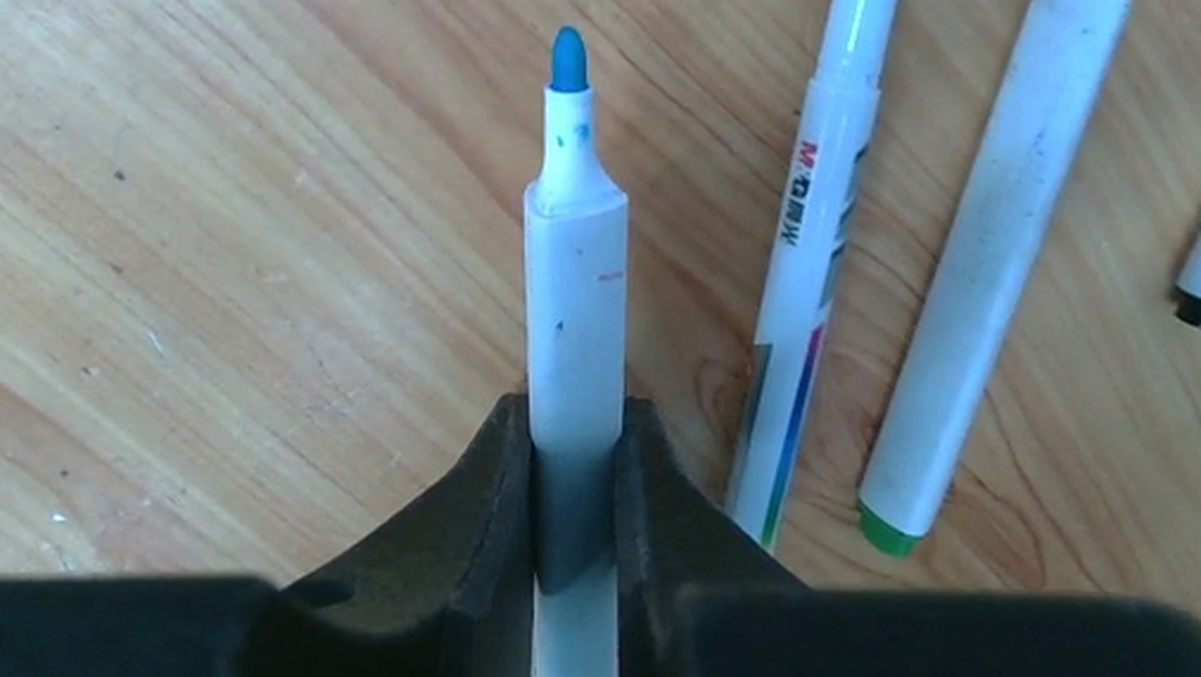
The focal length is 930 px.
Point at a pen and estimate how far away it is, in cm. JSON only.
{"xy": [1074, 20], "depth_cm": 12.2}
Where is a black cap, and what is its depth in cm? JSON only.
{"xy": [1195, 312], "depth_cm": 14.2}
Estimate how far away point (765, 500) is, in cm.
15.0
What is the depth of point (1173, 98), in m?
0.135
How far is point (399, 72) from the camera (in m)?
0.129
